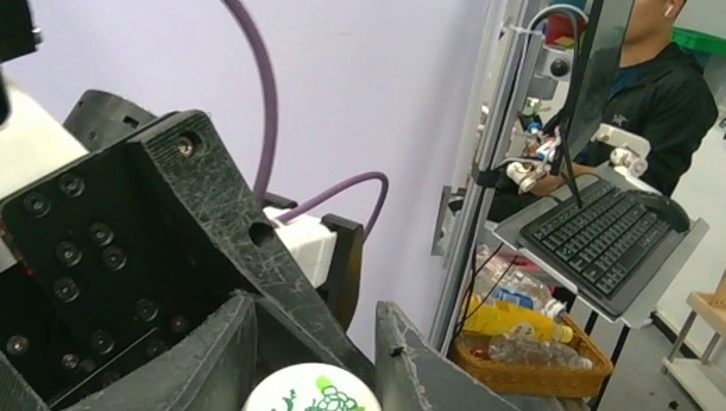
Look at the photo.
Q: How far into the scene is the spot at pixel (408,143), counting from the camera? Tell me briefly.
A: About 92.1 cm from the camera.
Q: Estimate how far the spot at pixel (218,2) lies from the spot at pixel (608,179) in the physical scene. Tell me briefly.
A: approx 63.0 cm
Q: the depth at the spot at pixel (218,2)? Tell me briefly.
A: 78.6 cm or so.
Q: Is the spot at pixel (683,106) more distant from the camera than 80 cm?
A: yes
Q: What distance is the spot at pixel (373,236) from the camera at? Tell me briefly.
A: It's roughly 97.3 cm from the lens.
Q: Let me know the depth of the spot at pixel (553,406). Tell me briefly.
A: 8.3 cm from the camera.
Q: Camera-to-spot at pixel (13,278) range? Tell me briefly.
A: Roughly 15.1 cm.
